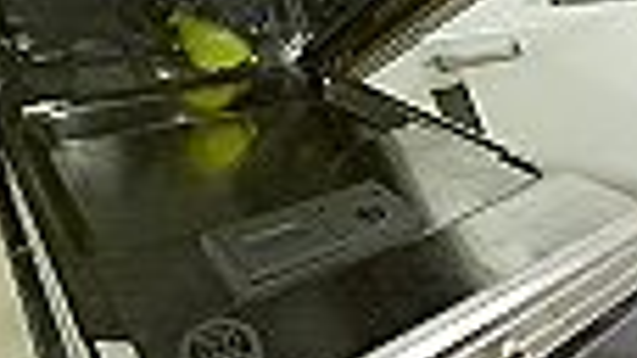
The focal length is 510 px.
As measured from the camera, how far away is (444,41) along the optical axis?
2.777ft

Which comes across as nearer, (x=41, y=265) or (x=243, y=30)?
(x=41, y=265)

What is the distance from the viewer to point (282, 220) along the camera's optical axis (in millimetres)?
473

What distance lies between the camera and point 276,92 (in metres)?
0.908

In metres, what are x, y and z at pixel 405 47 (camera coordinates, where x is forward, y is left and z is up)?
(0.828, -0.141, 0.215)

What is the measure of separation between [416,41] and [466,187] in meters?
0.321

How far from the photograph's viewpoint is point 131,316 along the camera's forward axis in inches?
14.34

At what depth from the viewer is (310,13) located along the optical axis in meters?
0.924

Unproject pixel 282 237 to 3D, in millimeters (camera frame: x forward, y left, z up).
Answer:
(449, 32, -52)

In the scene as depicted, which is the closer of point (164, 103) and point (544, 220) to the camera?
point (544, 220)

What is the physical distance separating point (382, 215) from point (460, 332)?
0.490ft

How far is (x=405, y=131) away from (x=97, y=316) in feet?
1.643

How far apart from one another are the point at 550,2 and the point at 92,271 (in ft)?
2.457

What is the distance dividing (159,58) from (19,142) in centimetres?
30.7

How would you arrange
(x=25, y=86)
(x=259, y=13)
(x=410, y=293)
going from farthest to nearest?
(x=259, y=13)
(x=25, y=86)
(x=410, y=293)

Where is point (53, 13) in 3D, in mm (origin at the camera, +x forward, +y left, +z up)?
(748, 405, 252)

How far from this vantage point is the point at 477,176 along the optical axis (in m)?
0.597

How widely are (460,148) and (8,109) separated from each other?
0.622 m

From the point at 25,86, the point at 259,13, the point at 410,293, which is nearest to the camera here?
the point at 410,293

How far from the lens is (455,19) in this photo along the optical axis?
0.759 meters

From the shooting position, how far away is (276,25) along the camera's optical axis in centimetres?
96.2

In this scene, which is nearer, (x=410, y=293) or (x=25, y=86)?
(x=410, y=293)

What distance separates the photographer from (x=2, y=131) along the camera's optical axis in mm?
625
